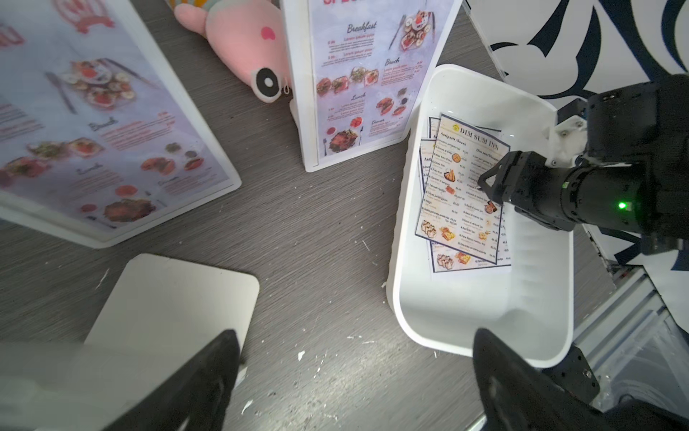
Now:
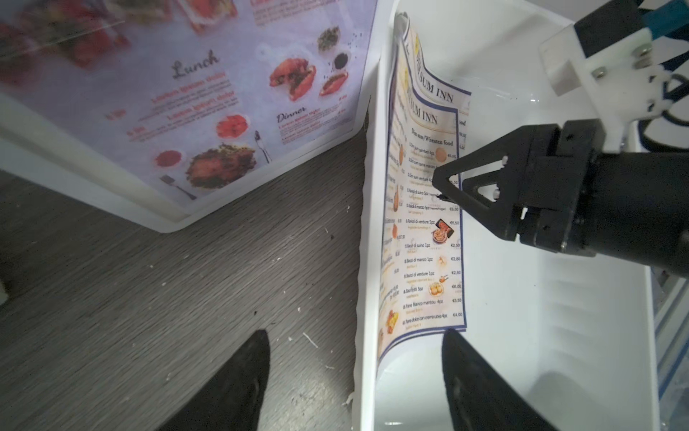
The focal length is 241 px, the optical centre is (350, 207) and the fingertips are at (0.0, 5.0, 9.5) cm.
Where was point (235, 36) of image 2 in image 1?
[373, 88]
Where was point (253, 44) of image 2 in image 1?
[377, 91]
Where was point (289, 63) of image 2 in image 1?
[385, 99]
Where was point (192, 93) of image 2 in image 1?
[352, 105]
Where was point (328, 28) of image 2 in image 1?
[402, 88]
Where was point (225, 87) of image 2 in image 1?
[362, 105]
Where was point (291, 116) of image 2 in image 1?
[377, 122]
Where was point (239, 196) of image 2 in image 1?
[340, 161]
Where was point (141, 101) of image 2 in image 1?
[339, 105]
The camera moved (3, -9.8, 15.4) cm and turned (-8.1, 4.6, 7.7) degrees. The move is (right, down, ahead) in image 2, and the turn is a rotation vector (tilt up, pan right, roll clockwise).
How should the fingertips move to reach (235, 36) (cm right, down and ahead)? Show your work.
Match in image 1: (373, 88)
Lens distortion: small
Without the rotation = (373, 88) rotated by (8.1, -4.6, -7.7) degrees = (335, 42)
Disparity in x = 335 − 235 = 100 px
Pixels from centre = 335 − 350 = -15 px
Depth = (focal length × move right − pixels from centre × move ahead) / disparity = (241 × 3 − (-15) × 15.4) / 100 = (723 − (-231)) / 100 = 954 / 100 = 9.5 cm
Right of the camera ≈ -4.6 cm
Down from the camera ≈ -6.3 cm
Offset = (right, down, depth) − fingertips = (-4.6, -6.3, 9.5) − (0.0, 5.0, 9.5) = (-4.6, -11.3, 0.0) cm
If I closed now, would that point be between the fingertips? no
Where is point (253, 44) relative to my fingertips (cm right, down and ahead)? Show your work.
Match in image 1: (377, 91)
Lens distortion: small
Without the rotation = (377, 91) rotated by (8.1, -4.6, -7.7) degrees = (340, 45)
Disparity in x = 340 − 253 = 87 px
Pixels from centre = 340 − 350 = -10 px
Depth = (focal length × move right − pixels from centre × move ahead) / disparity = (241 × 3 − (-10) × 15.4) / 87 = (723 − (-154)) / 87 = 877 / 87 = 10.1 cm
Right of the camera ≈ -4.1 cm
Down from the camera ≈ -6.4 cm
Offset = (right, down, depth) − fingertips = (-4.1, -6.4, 10.1) − (0.0, 5.0, 9.5) = (-4.1, -11.4, 0.6) cm
If I closed now, would that point be between the fingertips? no
